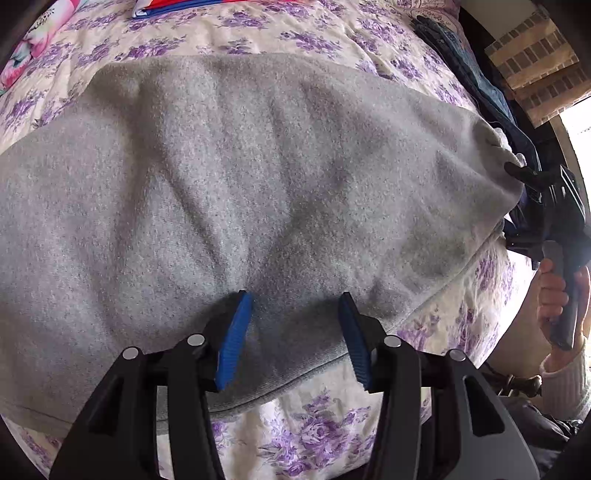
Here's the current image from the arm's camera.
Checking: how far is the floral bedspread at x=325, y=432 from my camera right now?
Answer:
Around 11.2 cm
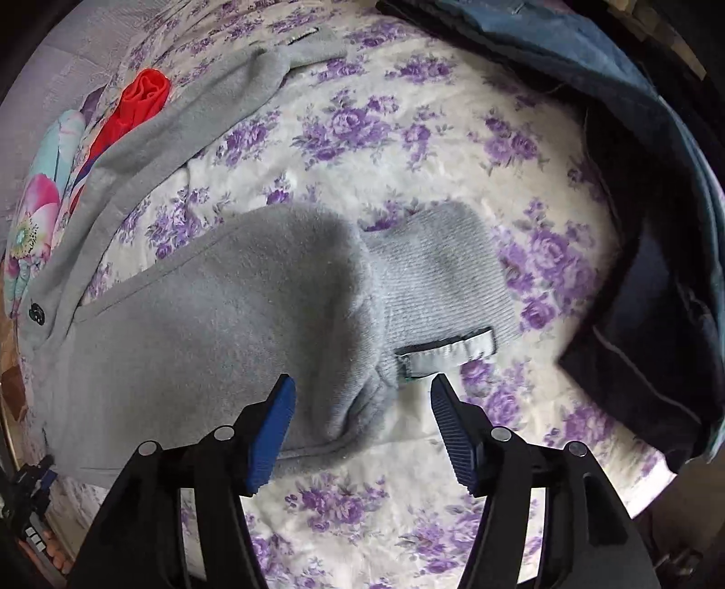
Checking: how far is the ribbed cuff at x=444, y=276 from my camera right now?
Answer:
Around 12.5 cm
